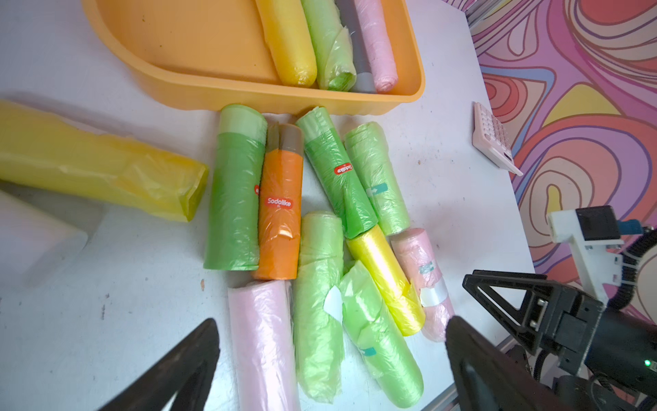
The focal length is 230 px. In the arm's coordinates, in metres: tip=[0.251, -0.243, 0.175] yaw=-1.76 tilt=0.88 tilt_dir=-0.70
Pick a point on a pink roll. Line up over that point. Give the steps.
Pink roll: pixel (258, 303)
Spot straight below the gripper: (259, 299)
Gap right in the image ≈ -0.001 m
Gap up in the image ≈ -0.002 m
Image right, in the arm's axes = (cos(yaw), sin(yaw)) = (cos(-1.76), sin(-1.76)) = (-0.188, -0.982)
Image up, in the arm's axes = (-sin(yaw), cos(yaw)) = (0.982, -0.188)
Move = gap right · image right + gap up · image up = -0.001 · (-0.188, -0.982) + (-0.002) · (0.982, -0.188) = (-0.002, 0.001) m
Target = tip + move = (0.251, -0.243) + (-0.002, 0.001) = (0.249, -0.242) m
Length of the move = √((-0.002)² + 0.001²) = 0.002 m
Lined up before the move (within 0.02 m)? 0.002 < 0.02, so yes
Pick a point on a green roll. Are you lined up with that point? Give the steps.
Green roll: pixel (231, 246)
Spot straight below the gripper: (259, 299)
Gap right in the image ≈ -0.025 m
Gap up in the image ≈ 0.041 m
Image right, in the arm's axes = (cos(yaw), sin(yaw)) = (cos(-1.76), sin(-1.76)) = (-0.188, -0.982)
Image up, in the arm's axes = (-sin(yaw), cos(yaw)) = (0.982, -0.188)
Move = gap right · image right + gap up · image up = -0.025 · (-0.188, -0.982) + 0.041 · (0.982, -0.188) = (0.045, 0.017) m
Target = tip + move = (0.251, -0.243) + (0.045, 0.017) = (0.296, -0.226) m
Length of the move = √(0.045² + 0.017²) = 0.048 m
Lined up (within 0.02 m)? 0.048 ≥ 0.02, so no
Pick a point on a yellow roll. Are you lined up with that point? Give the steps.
Yellow roll: pixel (370, 249)
Spot straight below the gripper: (259, 299)
Gap right in the image ≈ 0.125 m
Gap up in the image ≈ 0.044 m
Image right, in the arm's axes = (cos(yaw), sin(yaw)) = (cos(-1.76), sin(-1.76)) = (-0.188, -0.982)
Image up, in the arm's axes = (-sin(yaw), cos(yaw)) = (0.982, -0.188)
Move = gap right · image right + gap up · image up = 0.125 · (-0.188, -0.982) + 0.044 · (0.982, -0.188) = (0.020, -0.131) m
Target = tip + move = (0.251, -0.243) + (0.020, -0.131) = (0.271, -0.374) m
Length of the move = √(0.020² + (-0.131)²) = 0.133 m
Lined up (within 0.02 m)? 0.133 ≥ 0.02, so no
